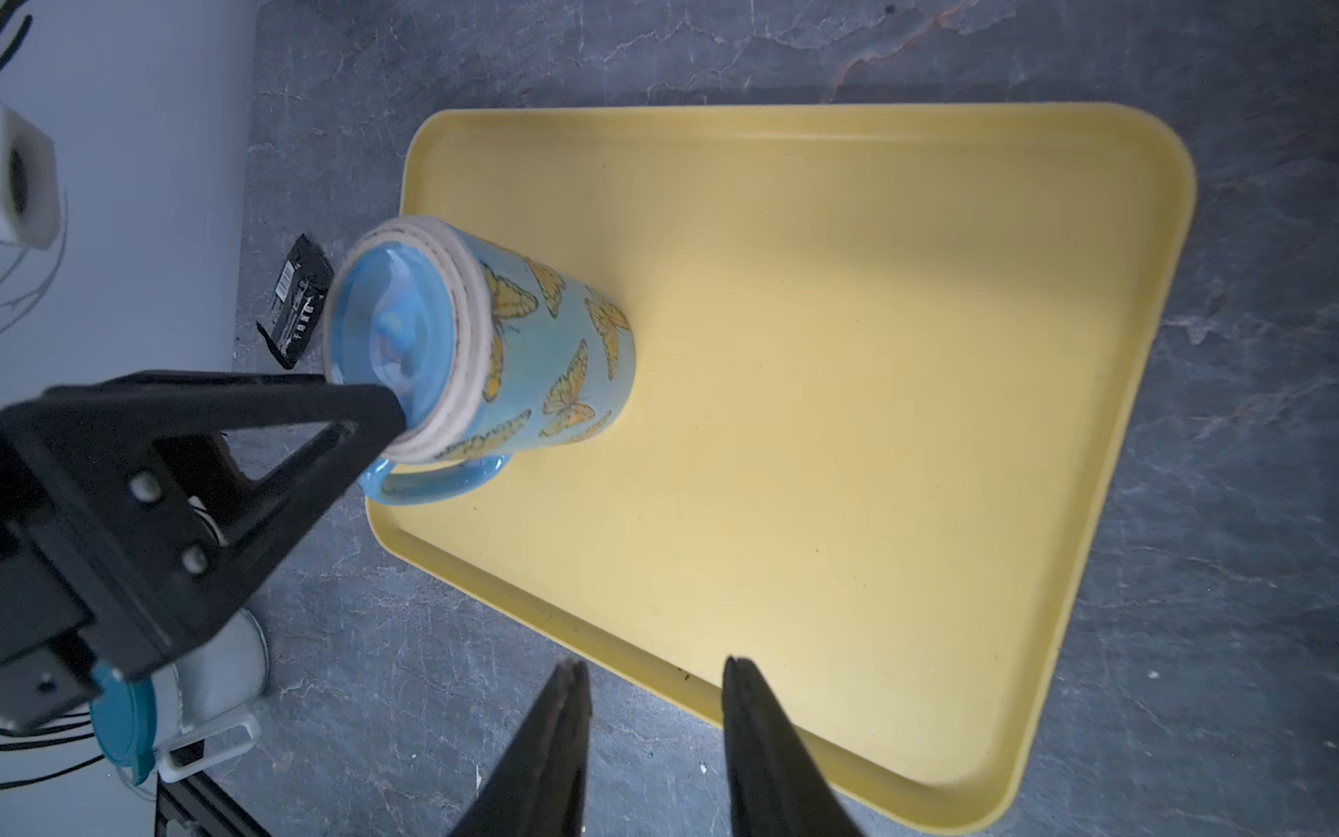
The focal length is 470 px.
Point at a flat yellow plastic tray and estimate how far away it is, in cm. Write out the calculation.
Pixel: (870, 364)
Opposite edges: (647, 689), (824, 106)
Apparent size = sqrt((824 - 647)^2 + (689 - 106)^2) = 609 px
Physical size: about 27.3 cm
Distance = focal length * physical size / apparent size = 470 * 27.3 / 609 = 21.1 cm
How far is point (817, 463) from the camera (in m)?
0.216
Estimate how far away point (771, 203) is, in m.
0.221
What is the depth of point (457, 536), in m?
0.307
